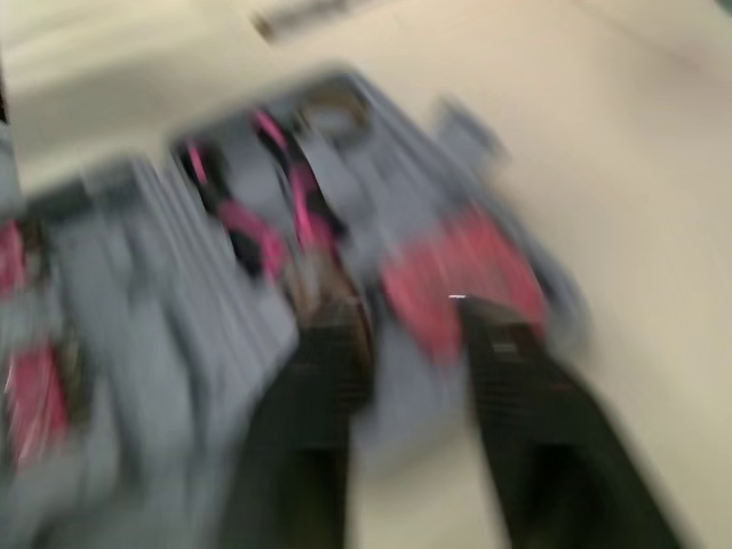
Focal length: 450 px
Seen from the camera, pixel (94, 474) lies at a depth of 15.9 cm.
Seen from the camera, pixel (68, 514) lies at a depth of 15.3 cm.
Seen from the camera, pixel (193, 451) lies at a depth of 16.1 cm.
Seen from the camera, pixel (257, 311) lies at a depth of 18.7 cm.
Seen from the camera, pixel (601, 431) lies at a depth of 6.3 cm.
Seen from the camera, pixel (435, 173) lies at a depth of 21.7 cm.
